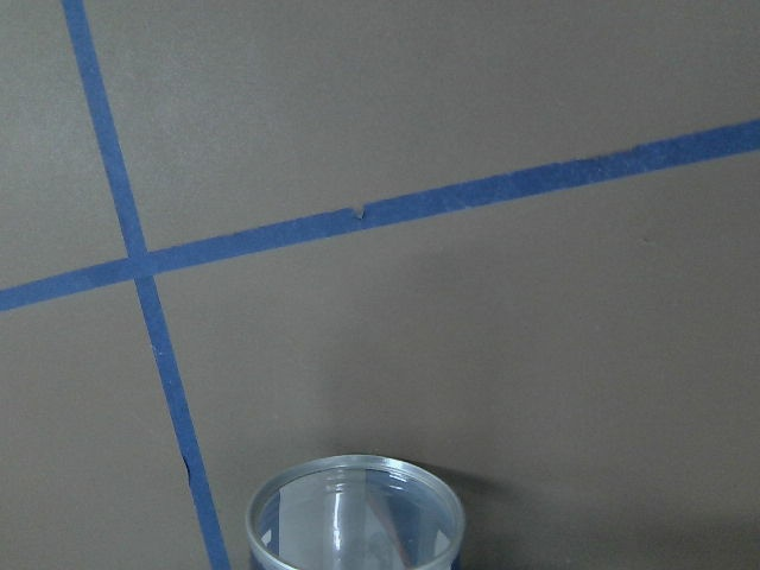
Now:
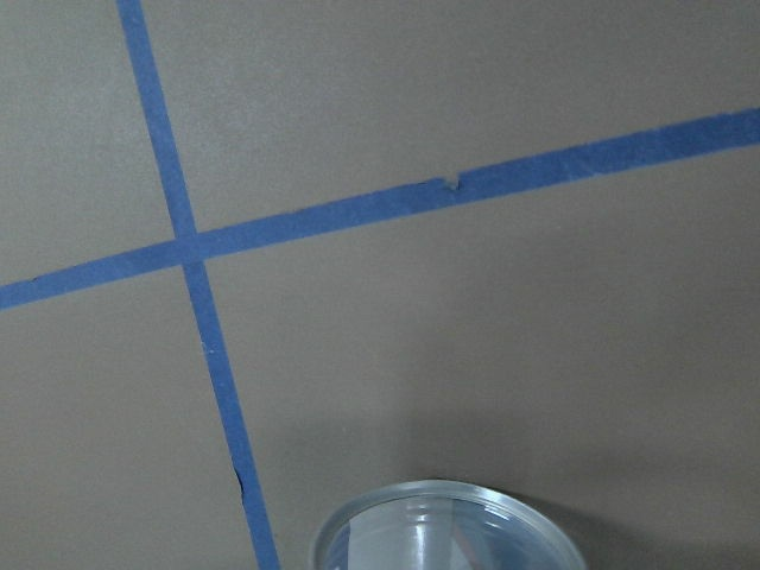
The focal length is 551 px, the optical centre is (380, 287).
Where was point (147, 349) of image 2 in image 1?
[103, 353]
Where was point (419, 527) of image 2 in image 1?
[338, 494]
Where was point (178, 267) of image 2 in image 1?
[131, 281]
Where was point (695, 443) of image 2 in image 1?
[547, 414]
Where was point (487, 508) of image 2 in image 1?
[392, 475]
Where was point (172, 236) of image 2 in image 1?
[125, 255]
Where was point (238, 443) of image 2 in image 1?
[184, 432]
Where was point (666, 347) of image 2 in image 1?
[523, 340]
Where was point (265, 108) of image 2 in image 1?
[205, 149]
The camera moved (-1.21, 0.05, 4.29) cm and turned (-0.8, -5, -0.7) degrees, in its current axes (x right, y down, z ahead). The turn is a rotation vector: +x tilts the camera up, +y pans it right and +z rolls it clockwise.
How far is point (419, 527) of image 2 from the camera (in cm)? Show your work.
Same point in image 1: (338, 494)
Lens distortion: small
Corrected for the turn = (338, 494) rotated by (0.8, 5, 0.7) degrees = (384, 484)
Shift in y = 484 - 527 = -43 px
Pixels from centre = 484 - 287 = 197 px
Depth = (focal length * move down - pixels from centre * move ahead) / shift = (551 * 0.05 - 197 * 4.29) / (-43) = (27.55 - 845.13) / (-43) = -817.58 / (-43) = 19.0 cm
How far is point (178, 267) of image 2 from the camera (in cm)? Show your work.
Same point in image 1: (131, 281)
Lens distortion: small
Corrected for the turn = (131, 281) rotated by (0.8, 5, 0.7) degrees = (187, 271)
Shift in x = 187 - 178 = 9 px, too small to triangulate
Depth by eye ~ 21.3 cm
